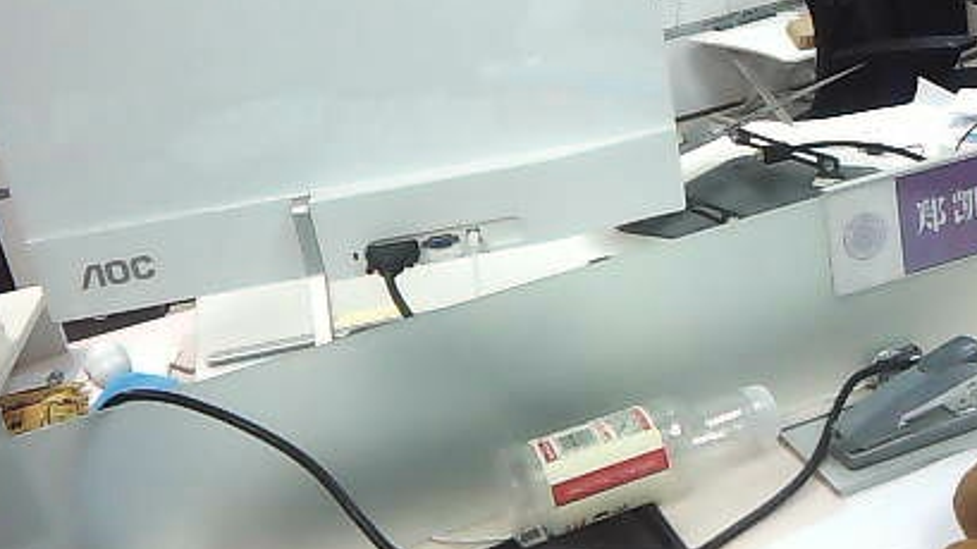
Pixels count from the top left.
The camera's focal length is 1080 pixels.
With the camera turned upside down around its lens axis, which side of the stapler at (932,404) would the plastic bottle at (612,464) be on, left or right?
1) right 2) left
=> 1) right
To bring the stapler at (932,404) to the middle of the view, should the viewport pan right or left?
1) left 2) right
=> 2) right
